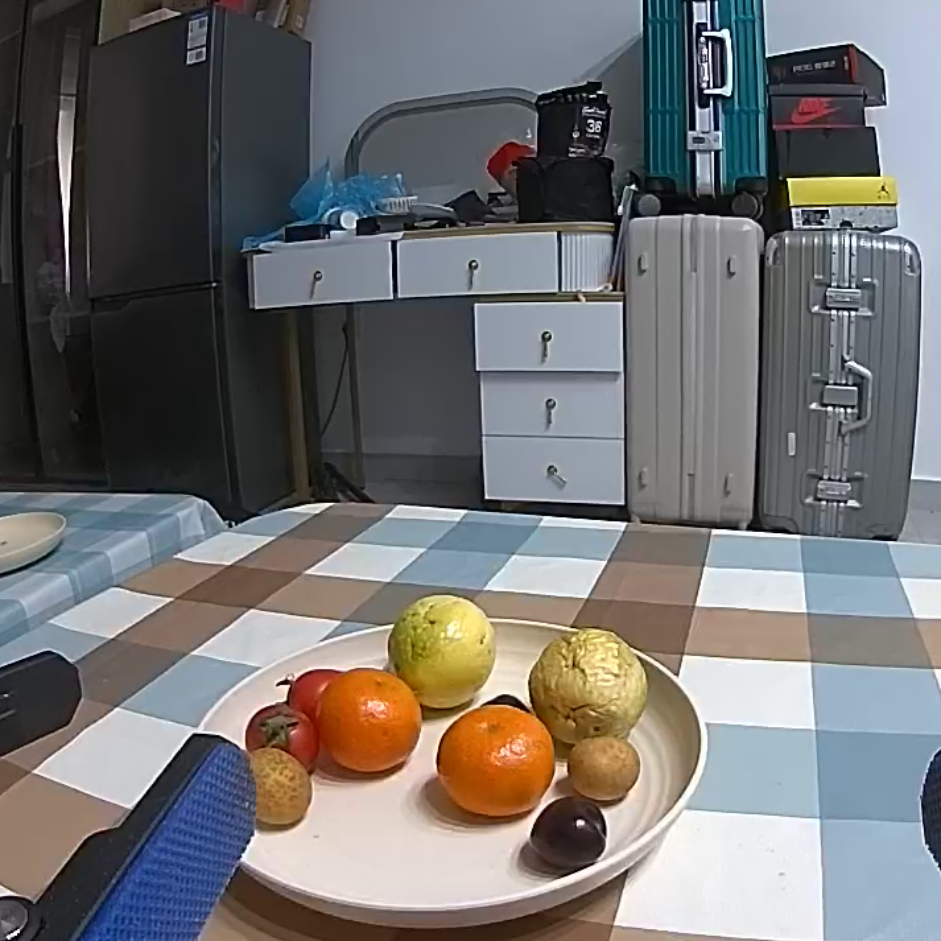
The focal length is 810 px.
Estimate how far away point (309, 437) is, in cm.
225.1
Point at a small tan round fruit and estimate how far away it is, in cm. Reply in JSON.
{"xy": [599, 763], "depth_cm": 27.6}
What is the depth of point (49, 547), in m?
0.787
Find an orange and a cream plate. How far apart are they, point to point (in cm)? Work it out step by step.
Orange: at (496, 768), depth: about 26.5 cm
Cream plate: at (387, 846), depth: about 25.9 cm
Offset in the image plane: about 4.8 cm
Depth offset = 26.5 - 25.9 = 0.6 cm
Distance = sqrt(offset in the image plane^2 + depth offset^2) = sqrt(4.8^2 + 0.6^2) = 4.8 cm
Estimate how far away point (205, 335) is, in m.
1.914
